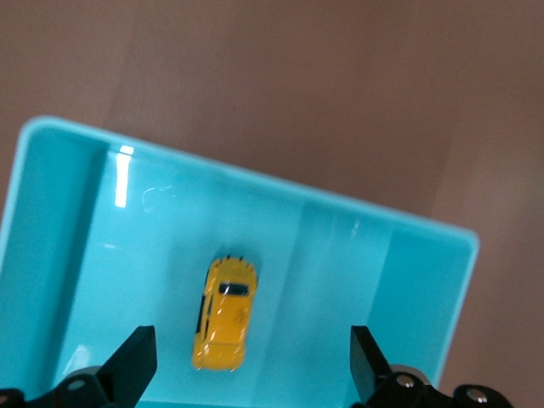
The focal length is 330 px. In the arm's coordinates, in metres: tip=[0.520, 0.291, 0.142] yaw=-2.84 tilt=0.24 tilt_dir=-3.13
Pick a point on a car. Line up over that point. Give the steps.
Car: pixel (225, 312)
Where the gripper would land: (226, 250)
Offset right in the picture ~ -0.006 m
Offset up in the picture ~ -0.043 m
Picture right, in the arm's axes = (cos(yaw), sin(yaw)) = (cos(-2.84), sin(-2.84)) = (-0.955, -0.297)
Picture up, in the arm's axes = (-sin(yaw), cos(yaw)) = (0.297, -0.955)
Move = offset right * picture right + offset up * picture up = -0.006 * (-0.955, -0.297) + (-0.043) * (0.297, -0.955) = (-0.007, 0.043) m
Target = tip + move = (0.520, 0.291) + (-0.007, 0.043) = (0.513, 0.334) m
Length of the move = sqrt((-0.007)**2 + 0.043**2) = 0.044 m
Lined up to begin with (within 0.02 m)? 0.044 >= 0.02, so no
